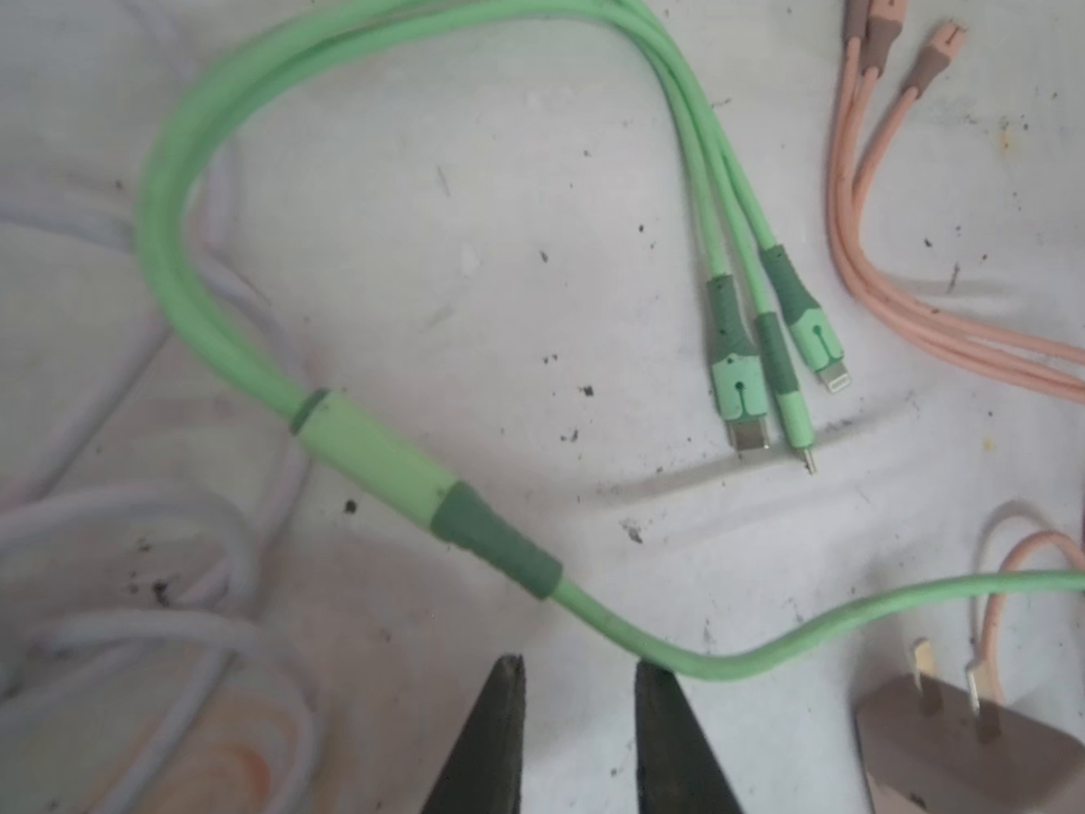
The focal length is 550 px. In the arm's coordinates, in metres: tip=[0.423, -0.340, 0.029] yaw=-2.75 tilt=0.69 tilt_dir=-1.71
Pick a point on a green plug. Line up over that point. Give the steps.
Green plug: at (736, 360)
Where the gripper would land: (550, 652)
Offset right in the image ≈ 0.046 m
Offset up in the image ≈ 0.058 m
Image right, in the arm's axes = (cos(yaw), sin(yaw)) = (cos(-2.75), sin(-2.75)) = (-0.924, -0.382)
Image up, in the arm's axes = (-sin(yaw), cos(yaw)) = (0.382, -0.924)
Move = offset right · image right + offset up · image up = 0.046 · (-0.924, -0.382) + 0.058 · (0.382, -0.924) = (-0.020, -0.071) m
Goal = tip + move = (0.423, -0.340) + (-0.020, -0.071) = (0.403, -0.411) m
Distance to move = √((-0.020)² + (-0.071)²) = 0.074 m
Already lined up (within 0.02 m)? 0.074 ≥ 0.02, so no
